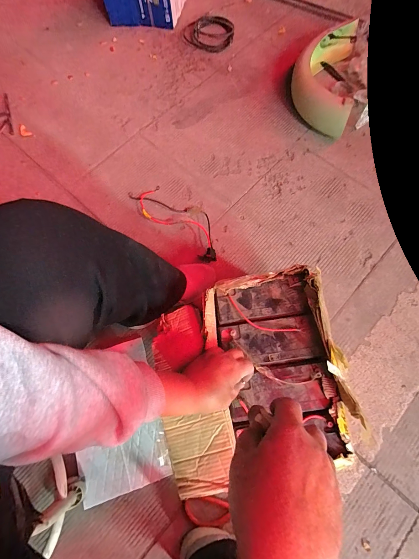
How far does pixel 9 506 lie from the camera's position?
1.025 ft

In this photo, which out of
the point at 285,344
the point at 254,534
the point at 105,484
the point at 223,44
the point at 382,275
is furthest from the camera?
the point at 223,44

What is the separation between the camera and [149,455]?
0.575 metres

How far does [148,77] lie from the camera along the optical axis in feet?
3.051

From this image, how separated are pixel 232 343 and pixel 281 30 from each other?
1198mm

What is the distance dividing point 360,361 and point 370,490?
0.841 feet

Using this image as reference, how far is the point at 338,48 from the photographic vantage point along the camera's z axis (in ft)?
2.964

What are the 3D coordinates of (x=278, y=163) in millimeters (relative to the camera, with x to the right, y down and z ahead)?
(207, -347, 805)

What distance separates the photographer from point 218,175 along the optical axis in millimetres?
793

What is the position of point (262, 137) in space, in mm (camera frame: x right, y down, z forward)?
(166, -443, 837)

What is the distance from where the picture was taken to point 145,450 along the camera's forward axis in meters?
0.578

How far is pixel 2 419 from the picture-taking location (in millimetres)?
208

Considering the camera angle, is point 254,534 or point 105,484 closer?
point 254,534

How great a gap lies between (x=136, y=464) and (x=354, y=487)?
0.458 m

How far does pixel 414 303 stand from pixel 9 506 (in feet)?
2.759

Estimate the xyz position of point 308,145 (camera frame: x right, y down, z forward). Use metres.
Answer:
(0.305, -0.411, 0.825)

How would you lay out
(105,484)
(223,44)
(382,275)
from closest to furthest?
(105,484) → (382,275) → (223,44)

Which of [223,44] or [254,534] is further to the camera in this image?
[223,44]

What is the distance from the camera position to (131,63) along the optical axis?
946 mm

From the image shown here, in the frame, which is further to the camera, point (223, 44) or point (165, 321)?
point (223, 44)

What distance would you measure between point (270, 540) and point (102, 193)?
0.813 m

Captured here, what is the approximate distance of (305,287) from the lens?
49.9 cm

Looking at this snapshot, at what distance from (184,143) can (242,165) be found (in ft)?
0.633
